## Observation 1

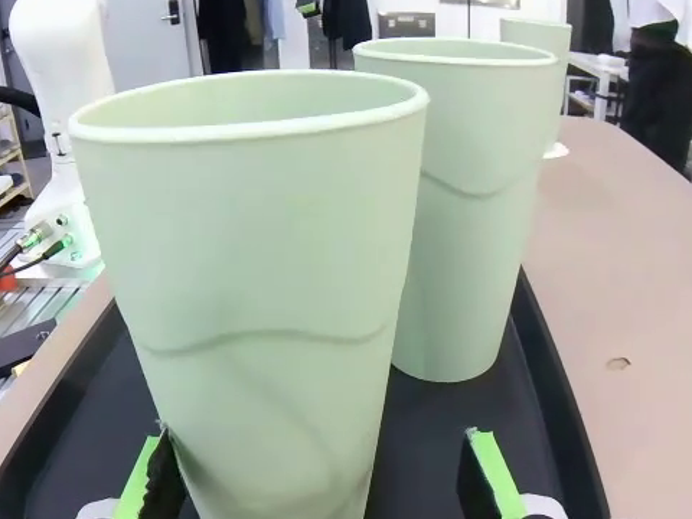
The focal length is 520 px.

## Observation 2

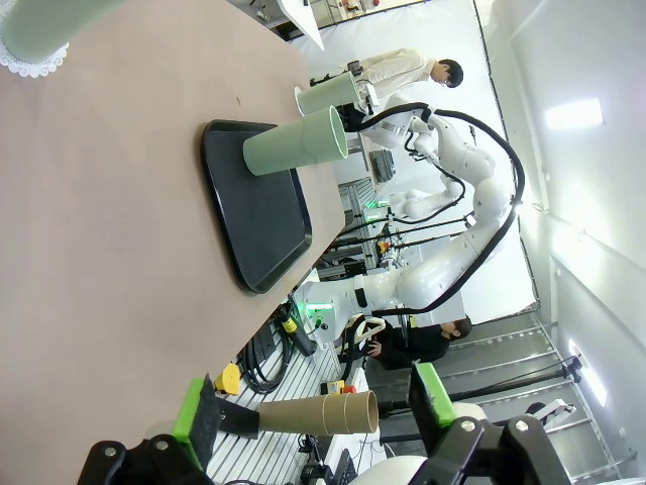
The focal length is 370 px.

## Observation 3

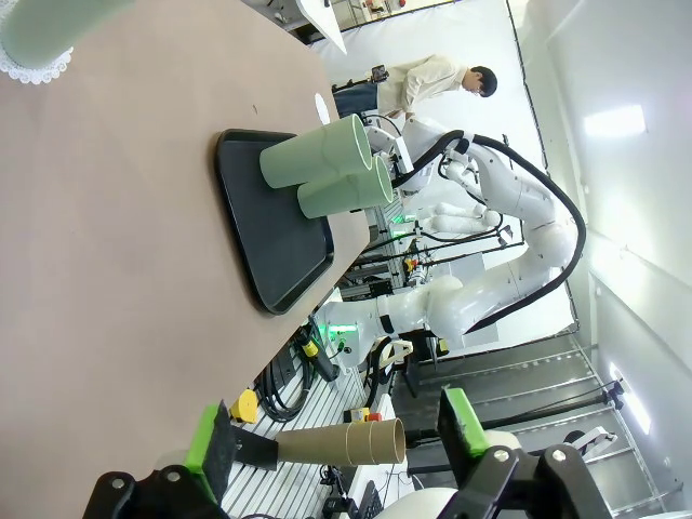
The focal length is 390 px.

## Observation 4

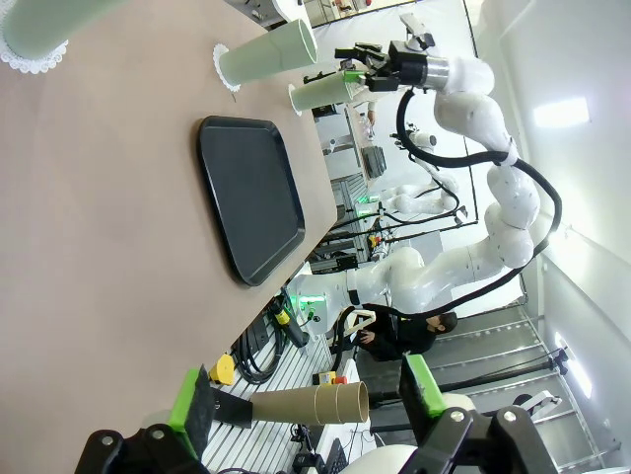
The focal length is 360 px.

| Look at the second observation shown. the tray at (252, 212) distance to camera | 579 mm |
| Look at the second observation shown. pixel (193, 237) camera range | 414 mm |
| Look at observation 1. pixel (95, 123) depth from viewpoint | 122 mm |
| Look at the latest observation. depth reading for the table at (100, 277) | 269 mm |
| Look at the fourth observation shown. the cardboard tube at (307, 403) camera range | 654 mm |
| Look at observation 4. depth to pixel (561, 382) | 2793 mm |
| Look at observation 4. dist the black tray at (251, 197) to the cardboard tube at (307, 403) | 404 mm |
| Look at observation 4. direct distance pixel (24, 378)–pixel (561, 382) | 4003 mm |
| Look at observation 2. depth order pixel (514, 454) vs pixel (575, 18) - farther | Pixel (575, 18) |
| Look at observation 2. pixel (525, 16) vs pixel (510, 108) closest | Pixel (525, 16) |
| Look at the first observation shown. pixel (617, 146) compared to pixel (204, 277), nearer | Pixel (204, 277) |
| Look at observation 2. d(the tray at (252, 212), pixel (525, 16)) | 3829 mm |
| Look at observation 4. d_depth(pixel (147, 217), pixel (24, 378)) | 170 mm |
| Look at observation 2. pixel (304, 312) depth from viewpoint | 942 mm |
